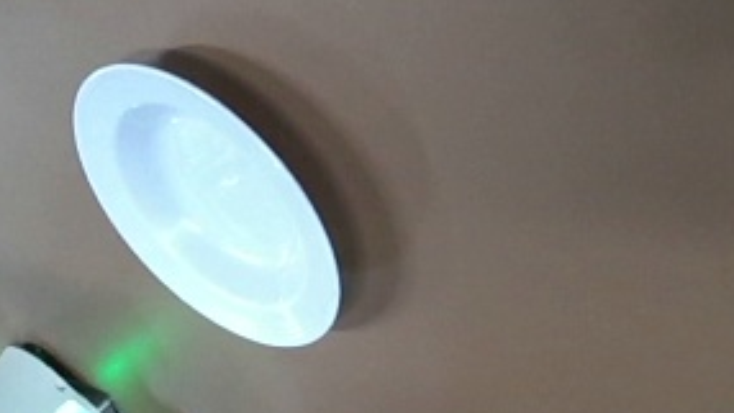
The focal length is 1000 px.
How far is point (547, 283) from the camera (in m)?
0.55
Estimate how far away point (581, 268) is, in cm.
52.3
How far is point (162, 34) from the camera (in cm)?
60.6
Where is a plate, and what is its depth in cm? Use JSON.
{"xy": [201, 201], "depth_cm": 68.8}
